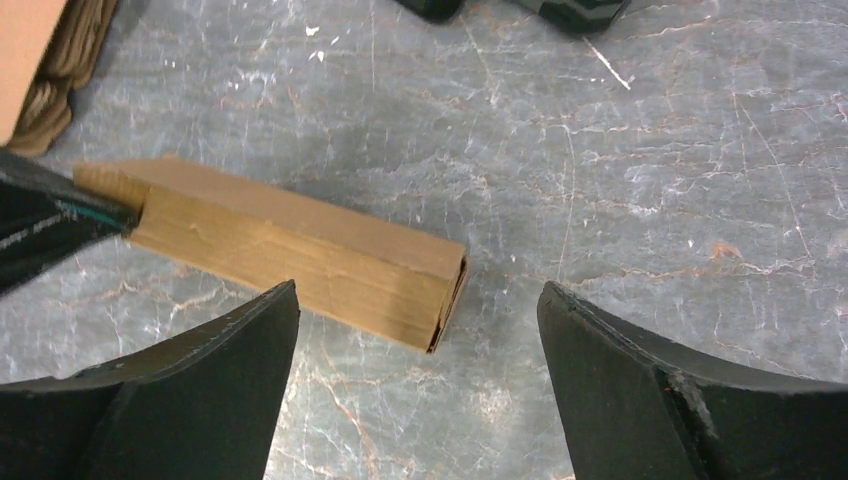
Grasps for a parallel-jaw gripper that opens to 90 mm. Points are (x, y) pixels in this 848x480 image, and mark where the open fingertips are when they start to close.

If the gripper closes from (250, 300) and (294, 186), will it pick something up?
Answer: Yes

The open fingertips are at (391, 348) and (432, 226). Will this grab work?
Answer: No

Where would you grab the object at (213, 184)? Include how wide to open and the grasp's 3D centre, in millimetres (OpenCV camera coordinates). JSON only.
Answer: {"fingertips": [[251, 308], [295, 179]], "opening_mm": 76, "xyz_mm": [-82, 1, 240]}

